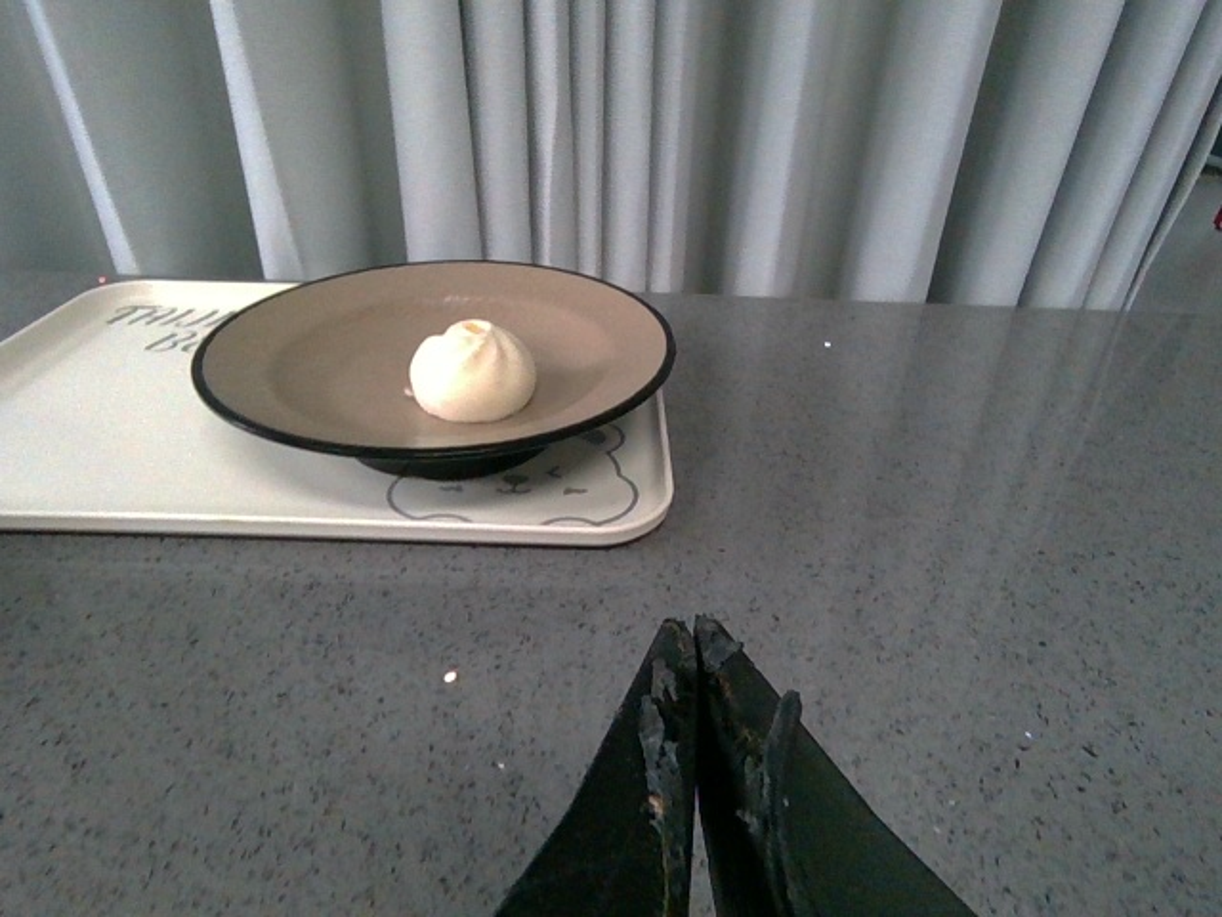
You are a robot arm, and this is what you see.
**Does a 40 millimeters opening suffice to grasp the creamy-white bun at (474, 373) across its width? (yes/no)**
no

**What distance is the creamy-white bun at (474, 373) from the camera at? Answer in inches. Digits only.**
13.9

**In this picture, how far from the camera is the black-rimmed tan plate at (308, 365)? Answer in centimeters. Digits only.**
39.4

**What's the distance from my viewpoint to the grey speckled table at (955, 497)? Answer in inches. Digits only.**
14.4

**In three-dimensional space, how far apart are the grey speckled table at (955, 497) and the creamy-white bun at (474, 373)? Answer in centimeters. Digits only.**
23.7

